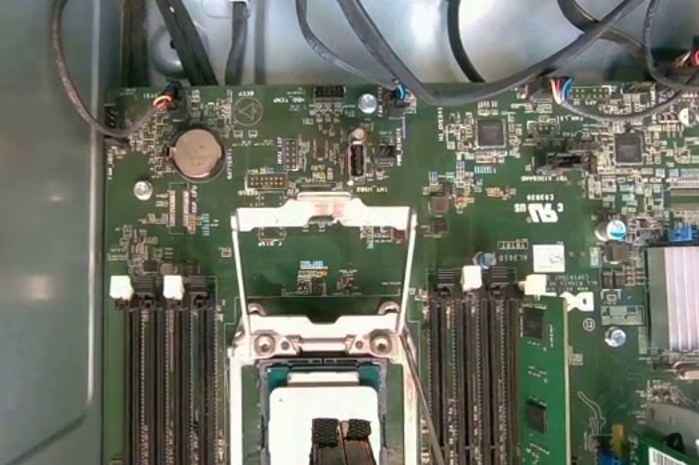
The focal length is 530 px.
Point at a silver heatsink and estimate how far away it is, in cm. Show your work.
Location: (695, 280)
Edge pixels: (694, 247), (696, 350)
Size in pixels = sqrt((696 - 694)^2 + (350 - 247)^2) = 103 px
True size: about 4.0 cm
Distance from the camera = focal length * true size / size in pixels = 530 * 4.0 / 103 = 20.6 cm
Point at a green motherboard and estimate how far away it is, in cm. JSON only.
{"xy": [542, 240], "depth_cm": 21.9}
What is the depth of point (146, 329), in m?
0.216
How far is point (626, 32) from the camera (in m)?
0.224
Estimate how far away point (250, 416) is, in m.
0.214
